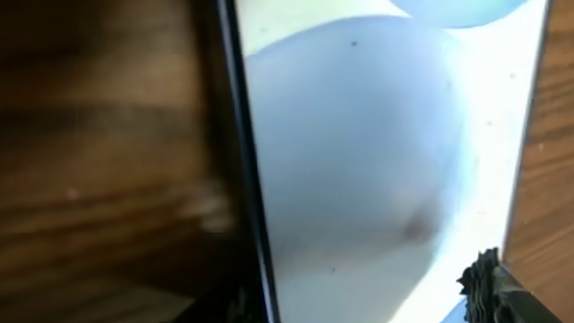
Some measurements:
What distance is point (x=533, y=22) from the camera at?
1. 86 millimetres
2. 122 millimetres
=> 1
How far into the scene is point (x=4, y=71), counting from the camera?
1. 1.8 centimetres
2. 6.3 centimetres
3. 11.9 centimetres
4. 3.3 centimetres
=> 2
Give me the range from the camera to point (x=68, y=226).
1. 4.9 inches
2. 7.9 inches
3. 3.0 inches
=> 3
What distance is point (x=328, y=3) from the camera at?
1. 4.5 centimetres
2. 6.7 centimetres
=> 2
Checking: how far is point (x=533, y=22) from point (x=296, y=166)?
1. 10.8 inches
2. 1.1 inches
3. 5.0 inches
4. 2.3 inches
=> 4
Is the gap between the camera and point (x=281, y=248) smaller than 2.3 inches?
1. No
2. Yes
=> 1
